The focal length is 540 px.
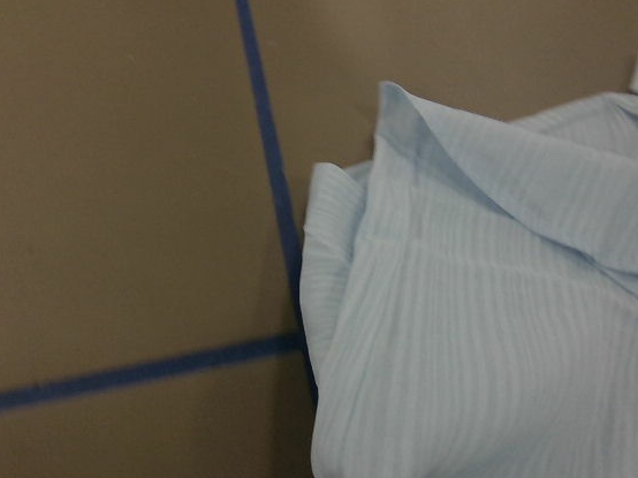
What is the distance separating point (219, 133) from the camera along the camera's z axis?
0.32 m

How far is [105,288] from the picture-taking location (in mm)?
270

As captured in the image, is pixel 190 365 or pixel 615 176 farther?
pixel 615 176

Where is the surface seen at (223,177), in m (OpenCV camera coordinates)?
(-0.054, -0.034, 0.303)

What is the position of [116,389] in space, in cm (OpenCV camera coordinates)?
(-9.3, 6.9, 24.4)

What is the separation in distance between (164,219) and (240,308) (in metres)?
0.07

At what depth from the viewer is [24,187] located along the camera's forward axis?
0.30 metres

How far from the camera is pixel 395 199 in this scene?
0.29 metres

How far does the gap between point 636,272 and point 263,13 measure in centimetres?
28.3

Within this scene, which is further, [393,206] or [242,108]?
[242,108]

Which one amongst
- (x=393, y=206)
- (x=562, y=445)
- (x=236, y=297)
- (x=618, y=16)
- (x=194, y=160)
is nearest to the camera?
(x=562, y=445)

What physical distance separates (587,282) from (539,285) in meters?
0.03

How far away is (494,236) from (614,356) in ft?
0.26

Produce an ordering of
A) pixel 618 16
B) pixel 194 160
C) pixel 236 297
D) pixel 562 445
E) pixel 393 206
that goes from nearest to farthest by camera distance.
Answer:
pixel 562 445 < pixel 236 297 < pixel 393 206 < pixel 194 160 < pixel 618 16

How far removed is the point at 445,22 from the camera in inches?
14.47

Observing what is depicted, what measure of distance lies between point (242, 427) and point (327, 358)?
48mm

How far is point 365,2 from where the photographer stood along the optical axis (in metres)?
0.38

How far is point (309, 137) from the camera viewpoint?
31.7 cm

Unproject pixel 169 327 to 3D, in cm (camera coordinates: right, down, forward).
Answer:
(-7.2, 4.3, 25.9)

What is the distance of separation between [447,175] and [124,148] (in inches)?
7.35

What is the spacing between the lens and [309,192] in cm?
29.7

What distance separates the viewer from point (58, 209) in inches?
11.59
